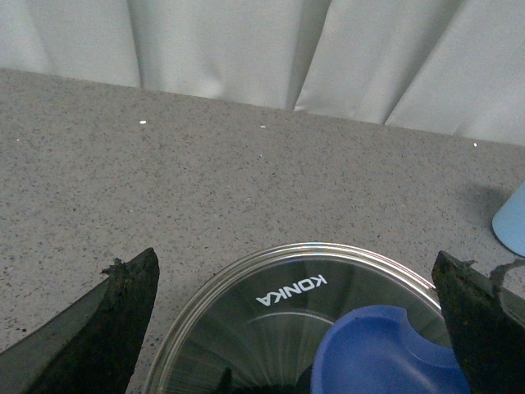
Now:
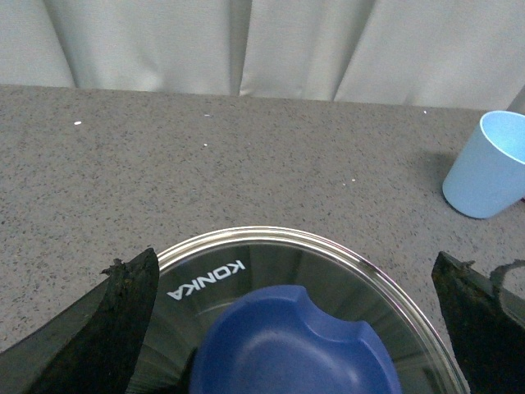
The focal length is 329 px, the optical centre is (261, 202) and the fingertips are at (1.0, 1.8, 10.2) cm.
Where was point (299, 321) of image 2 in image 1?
[399, 342]
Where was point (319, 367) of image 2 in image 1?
[417, 387]
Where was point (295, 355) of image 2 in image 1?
[396, 373]
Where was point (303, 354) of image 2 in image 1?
[403, 373]
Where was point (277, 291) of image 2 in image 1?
[381, 310]
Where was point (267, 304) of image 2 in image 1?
[372, 321]
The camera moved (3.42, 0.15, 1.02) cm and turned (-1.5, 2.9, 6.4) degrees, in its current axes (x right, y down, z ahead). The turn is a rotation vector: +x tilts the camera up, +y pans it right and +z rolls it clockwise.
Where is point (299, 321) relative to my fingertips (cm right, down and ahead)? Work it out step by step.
Same point in image 1: (399, 342)
Lens distortion: small
Without the rotation = (399, 342) rotated by (1.5, -2.9, -6.4) degrees = (392, 314)
Parallax in x = 392 - 299 = 93 px
Pixels from centre = 392 - 261 = 131 px
Depth = (focal length × move right - pixels from centre × move ahead) / parallax = (329 × 3.42 - 131 × 1.02) / 93 = (1125.18 - 133.62) / 93 = 991.56 / 93 = 10.7 cm
Right of the camera = (x - centre x) × depth / focal length = (299 - 261) × 10.7 / 329 = 1.2 cm
Down from the camera = (y - centre y) × depth / focal length = (321 - 202) × 10.7 / 329 = 3.9 cm
From the fingertips = (right, down, depth) - fingertips = (1.2, 3.9, 10.7) - (1.0, 1.8, 10.2) = (0.2, 2.1, 0.5) cm
Between the fingers? no
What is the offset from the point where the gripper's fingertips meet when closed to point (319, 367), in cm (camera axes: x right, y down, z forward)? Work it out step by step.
Same point in image 1: (417, 387)
Lens distortion: small
Without the rotation = (417, 387) rotated by (1.5, -2.9, -6.4) degrees = (413, 355)
Parallax in x = 413 - 319 = 94 px
Pixels from centre = 413 - 261 = 152 px
Depth = (focal length × move right - pixels from centre × move ahead) / parallax = (329 × 3.42 - 152 × 1.02) / 94 = (1125.18 - 155.04) / 94 = 970.14 / 94 = 10.3 cm
Right of the camera = (x - centre x) × depth / focal length = (319 - 261) × 10.3 / 329 = 1.8 cm
Down from the camera = (y - centre y) × depth / focal length = (367 - 202) × 10.3 / 329 = 5.2 cm
From the fingertips = (right, down, depth) - fingertips = (1.8, 5.2, 10.3) - (1.0, 1.8, 10.2) = (0.8, 3.4, 0.1) cm
Between the fingers? no
